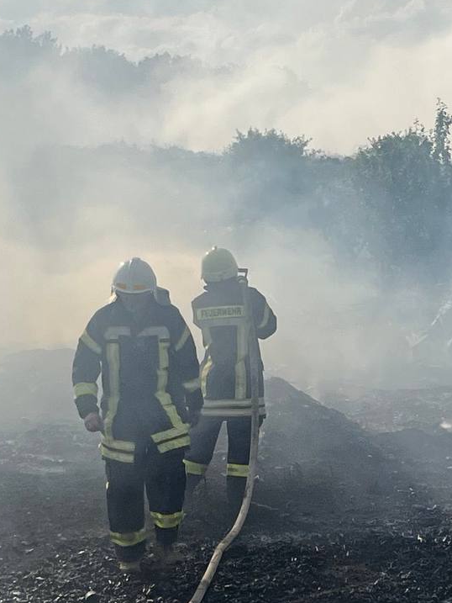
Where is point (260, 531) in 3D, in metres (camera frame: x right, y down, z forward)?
(0.27, 1.85, 7.19)

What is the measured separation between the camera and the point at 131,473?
6.37m

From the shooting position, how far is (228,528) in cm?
720

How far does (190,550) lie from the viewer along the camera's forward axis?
21.8 ft

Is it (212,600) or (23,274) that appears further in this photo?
(23,274)

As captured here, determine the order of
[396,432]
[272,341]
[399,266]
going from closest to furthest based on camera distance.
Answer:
1. [396,432]
2. [272,341]
3. [399,266]

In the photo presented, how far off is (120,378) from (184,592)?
1.58 meters

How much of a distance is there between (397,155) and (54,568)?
21.6 m

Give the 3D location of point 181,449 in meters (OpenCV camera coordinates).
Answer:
(-0.32, 1.07, 6.48)

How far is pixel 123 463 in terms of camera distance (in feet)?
20.9

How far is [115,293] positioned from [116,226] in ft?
83.4

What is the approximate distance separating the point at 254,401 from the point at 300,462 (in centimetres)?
287

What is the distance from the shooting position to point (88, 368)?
261 inches

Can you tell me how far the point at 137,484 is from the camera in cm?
638

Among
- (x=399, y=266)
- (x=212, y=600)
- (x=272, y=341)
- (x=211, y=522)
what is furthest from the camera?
(x=399, y=266)

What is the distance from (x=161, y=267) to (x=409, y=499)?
58.5ft

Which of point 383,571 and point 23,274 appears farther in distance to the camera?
point 23,274

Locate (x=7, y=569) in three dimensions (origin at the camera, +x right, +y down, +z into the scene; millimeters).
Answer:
(-1632, 2007, 6711)

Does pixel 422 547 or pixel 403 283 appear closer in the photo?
pixel 422 547

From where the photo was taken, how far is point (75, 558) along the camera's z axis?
675 cm

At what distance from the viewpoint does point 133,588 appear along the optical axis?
6032 millimetres

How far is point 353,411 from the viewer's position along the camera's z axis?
15.4 metres

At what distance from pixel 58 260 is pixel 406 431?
15.9 metres
